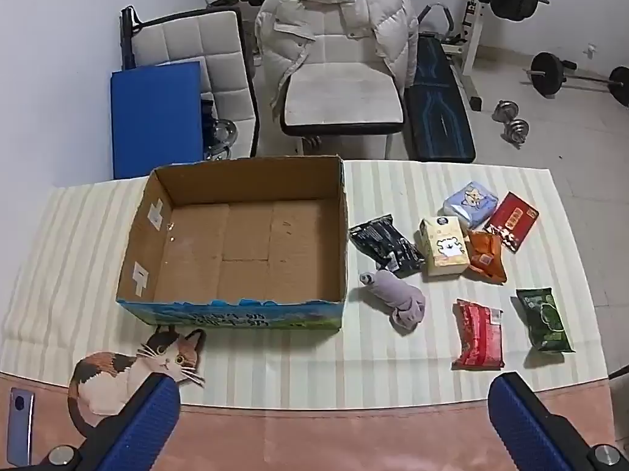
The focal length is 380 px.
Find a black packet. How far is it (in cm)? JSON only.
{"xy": [376, 237], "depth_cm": 62.6}
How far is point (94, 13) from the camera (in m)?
0.729
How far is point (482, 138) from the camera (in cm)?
173.7
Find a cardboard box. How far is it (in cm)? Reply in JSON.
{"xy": [243, 242], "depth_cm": 63.5}
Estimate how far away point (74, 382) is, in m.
0.525
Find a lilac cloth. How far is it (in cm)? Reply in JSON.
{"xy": [407, 302], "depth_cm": 55.9}
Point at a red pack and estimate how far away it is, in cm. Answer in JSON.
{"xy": [481, 335], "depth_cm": 53.4}
